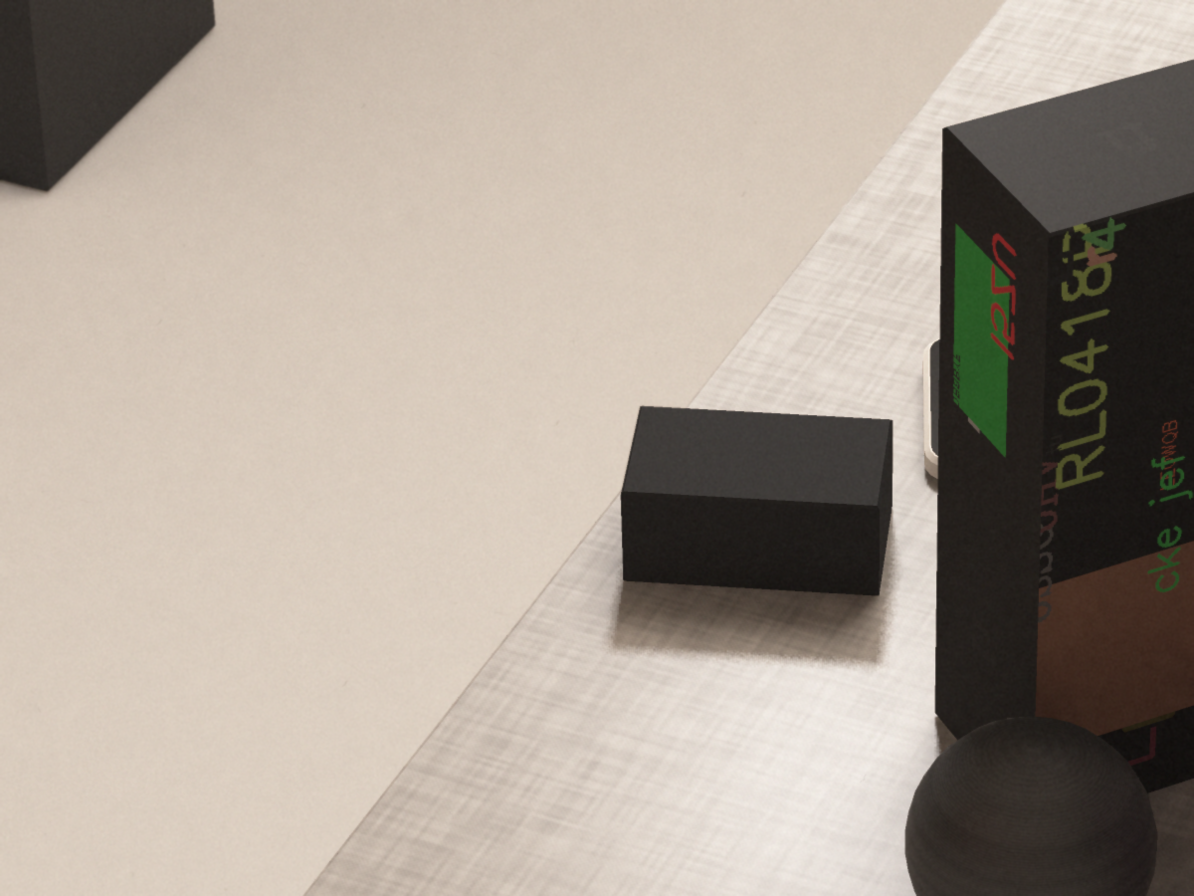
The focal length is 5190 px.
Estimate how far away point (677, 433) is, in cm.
153.0
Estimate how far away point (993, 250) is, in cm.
134.7
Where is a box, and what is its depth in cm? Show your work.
Pixel: (757, 500)
Edge pixels: (621, 492), (892, 508)
Span in pixels = sqrt((892 - 621)**2 + (508 - 492)**2) = 271 px
Real span ~ 8.1 cm
Depth = focal length * real span / span in pixels = 5190 * 8.1 / 271 = 155.1 cm
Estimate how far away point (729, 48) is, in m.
3.189
